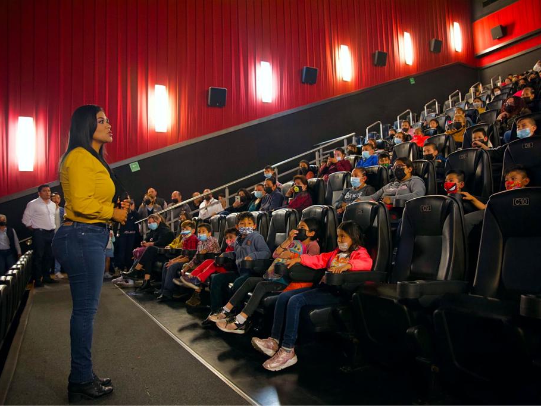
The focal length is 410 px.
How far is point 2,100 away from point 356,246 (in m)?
7.08

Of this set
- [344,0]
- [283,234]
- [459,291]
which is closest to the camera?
[459,291]

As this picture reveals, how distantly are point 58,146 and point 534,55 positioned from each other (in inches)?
517

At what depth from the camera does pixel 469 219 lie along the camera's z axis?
7.88ft

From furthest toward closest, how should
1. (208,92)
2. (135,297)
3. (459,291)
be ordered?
(208,92), (135,297), (459,291)

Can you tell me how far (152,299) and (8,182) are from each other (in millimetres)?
4202

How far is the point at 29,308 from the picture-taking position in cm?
411

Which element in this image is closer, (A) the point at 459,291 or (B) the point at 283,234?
(A) the point at 459,291

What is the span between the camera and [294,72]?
31.8 ft

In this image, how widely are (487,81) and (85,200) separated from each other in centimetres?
1492

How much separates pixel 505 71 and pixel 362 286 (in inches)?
548

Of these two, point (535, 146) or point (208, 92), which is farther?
point (208, 92)

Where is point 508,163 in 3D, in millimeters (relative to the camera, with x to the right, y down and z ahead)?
(1774, -295, 2986)

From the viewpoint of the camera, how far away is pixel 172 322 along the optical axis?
3.38m

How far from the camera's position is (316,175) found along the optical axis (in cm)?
644

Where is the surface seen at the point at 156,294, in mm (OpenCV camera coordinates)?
(-1300, 1046, 4715)

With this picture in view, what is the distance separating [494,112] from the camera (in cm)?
538

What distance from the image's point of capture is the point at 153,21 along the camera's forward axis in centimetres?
821

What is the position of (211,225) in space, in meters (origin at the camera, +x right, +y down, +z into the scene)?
(-0.69, 0.27, 4.84)

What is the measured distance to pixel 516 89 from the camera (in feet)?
24.5

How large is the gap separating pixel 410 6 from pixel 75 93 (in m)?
9.99

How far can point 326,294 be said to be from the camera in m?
2.29
